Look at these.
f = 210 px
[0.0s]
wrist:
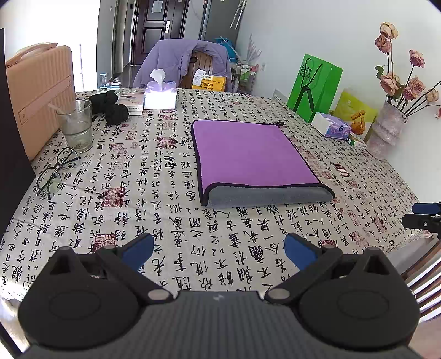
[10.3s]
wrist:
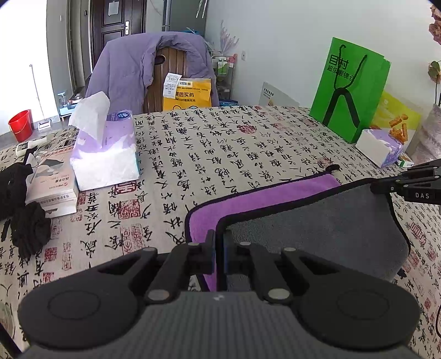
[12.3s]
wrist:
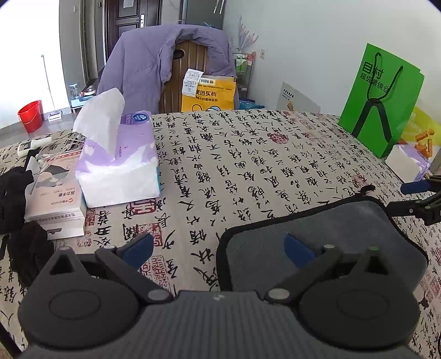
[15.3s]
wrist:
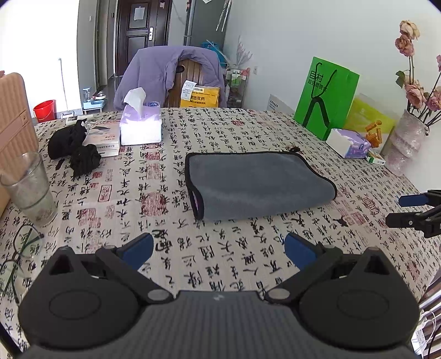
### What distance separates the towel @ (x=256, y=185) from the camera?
roughly 40.3 cm

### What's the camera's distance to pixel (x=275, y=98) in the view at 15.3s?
roughly 156.9 cm

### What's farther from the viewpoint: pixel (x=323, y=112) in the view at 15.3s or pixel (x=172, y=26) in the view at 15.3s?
pixel (x=172, y=26) in the view at 15.3s

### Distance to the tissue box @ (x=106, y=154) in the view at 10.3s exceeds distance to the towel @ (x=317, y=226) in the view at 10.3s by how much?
roughly 5.4 cm

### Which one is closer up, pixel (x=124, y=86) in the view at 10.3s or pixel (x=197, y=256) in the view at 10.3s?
pixel (x=197, y=256) in the view at 10.3s

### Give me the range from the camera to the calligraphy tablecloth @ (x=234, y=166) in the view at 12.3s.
roughly 32.7 cm

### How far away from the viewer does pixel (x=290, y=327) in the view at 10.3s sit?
roughly 4.3 cm

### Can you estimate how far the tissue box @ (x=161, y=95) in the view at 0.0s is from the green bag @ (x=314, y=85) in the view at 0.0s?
roughly 60.2 cm

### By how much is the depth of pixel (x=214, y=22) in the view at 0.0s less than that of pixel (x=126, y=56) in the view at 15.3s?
116.2 cm

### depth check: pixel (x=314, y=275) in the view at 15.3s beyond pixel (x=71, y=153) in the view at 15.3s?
no

